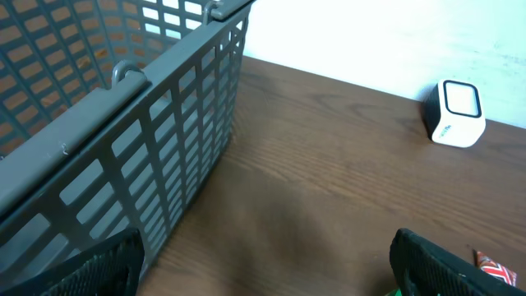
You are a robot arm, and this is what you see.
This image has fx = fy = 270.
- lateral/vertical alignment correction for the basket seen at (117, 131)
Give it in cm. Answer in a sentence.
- That's 7.3 cm left and 2.1 cm up.
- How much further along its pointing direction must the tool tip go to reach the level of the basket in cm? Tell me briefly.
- Roughly 5.2 cm ahead of the tips.
